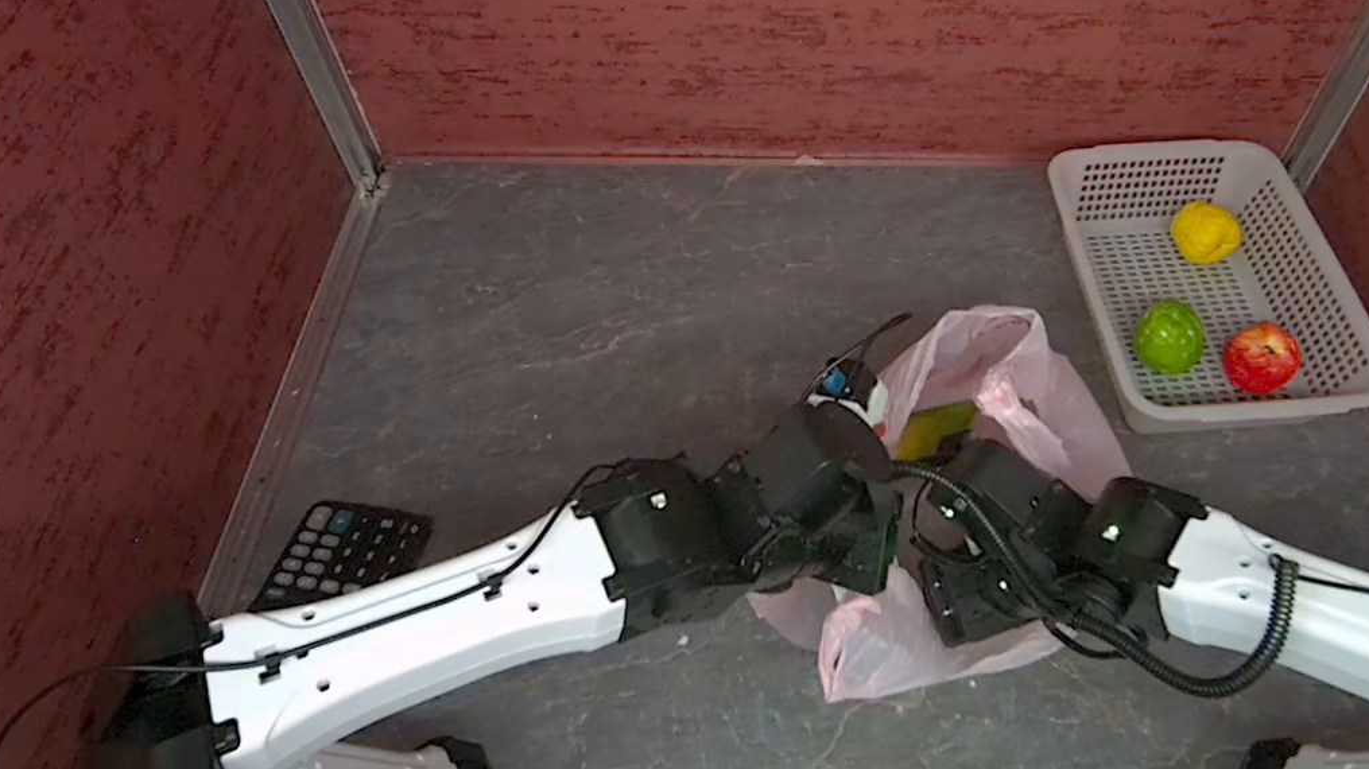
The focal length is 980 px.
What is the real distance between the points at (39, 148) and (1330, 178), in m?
1.331
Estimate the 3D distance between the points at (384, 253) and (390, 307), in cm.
9.0
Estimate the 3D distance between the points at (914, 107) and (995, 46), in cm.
12.8
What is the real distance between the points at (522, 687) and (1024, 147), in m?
0.842
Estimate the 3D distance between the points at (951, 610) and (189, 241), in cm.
76.2
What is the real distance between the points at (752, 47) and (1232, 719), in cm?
81.7
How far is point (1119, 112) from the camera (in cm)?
121.1
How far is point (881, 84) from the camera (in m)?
1.171
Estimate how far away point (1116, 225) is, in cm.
116.2
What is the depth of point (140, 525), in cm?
84.8
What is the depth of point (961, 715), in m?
0.826
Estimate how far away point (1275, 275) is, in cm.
108.9
